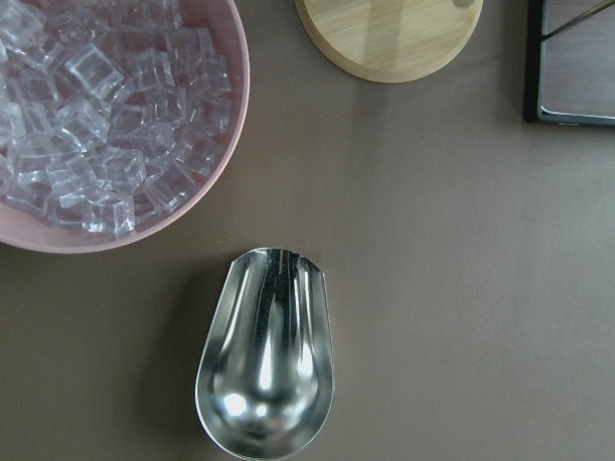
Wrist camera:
The camera is separated from the surface at 577,147 by 38.9 cm.
The surface at 396,209 is at a depth of 37.4 cm.
Comparing how far the surface at 94,100 and the surface at 303,106 are from the camera, the farther is the surface at 303,106.
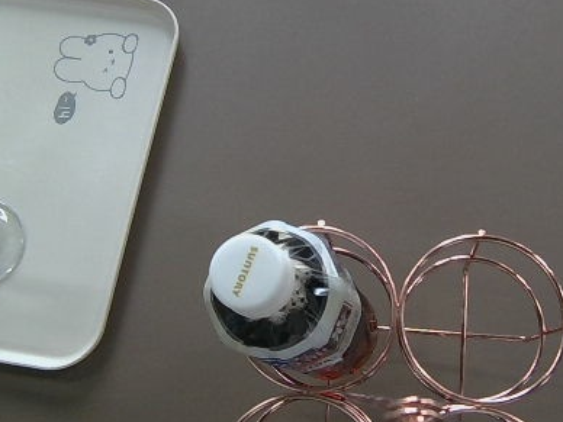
The camera is separated from the surface at 463,195 by 51.8 cm.
The surface at 45,13 is at a depth of 59.4 cm.
Comparing how far the surface at 430,29 and the surface at 449,342 are from the camera, the farther is the surface at 430,29.
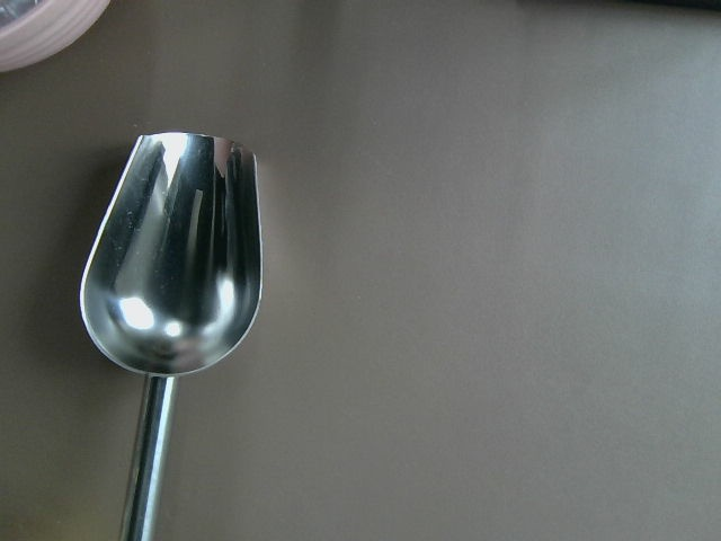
The camera is separated from the surface at 667,405 by 36.0 cm.
The surface at 101,463 is at a depth of 32.6 cm.
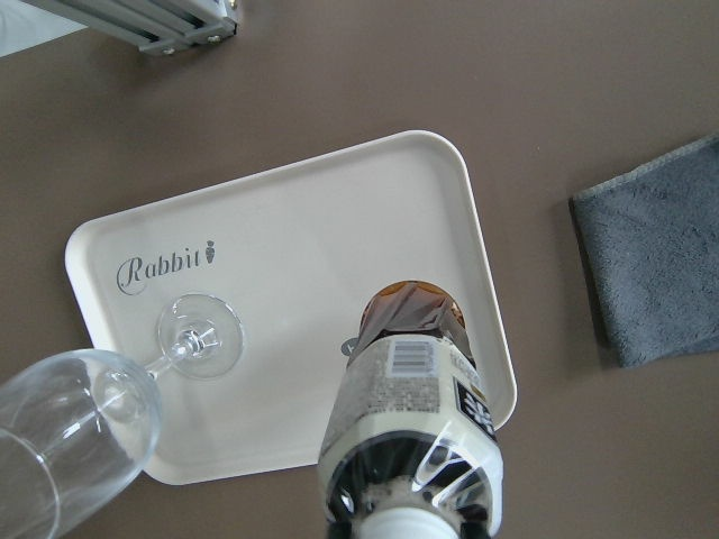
The camera is separated from the surface at 638,164 by 33.3 cm.
The surface at 698,457 is at a depth of 36.4 cm.
